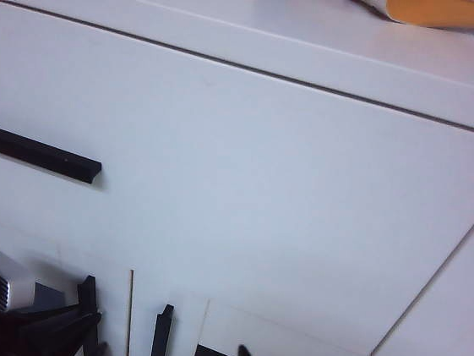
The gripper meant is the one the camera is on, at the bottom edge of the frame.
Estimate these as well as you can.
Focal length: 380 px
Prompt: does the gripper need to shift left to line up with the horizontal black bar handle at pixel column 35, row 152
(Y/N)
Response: Y

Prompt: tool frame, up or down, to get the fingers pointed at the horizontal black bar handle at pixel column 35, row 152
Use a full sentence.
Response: For pointing at the horizontal black bar handle at pixel column 35, row 152, the required vertical shift in the end effector's frame is down.

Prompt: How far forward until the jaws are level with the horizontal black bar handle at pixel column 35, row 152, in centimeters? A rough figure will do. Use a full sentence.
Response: The remaining forward travel before the fingers are even with the horizontal black bar handle at pixel column 35, row 152 is 18 cm.

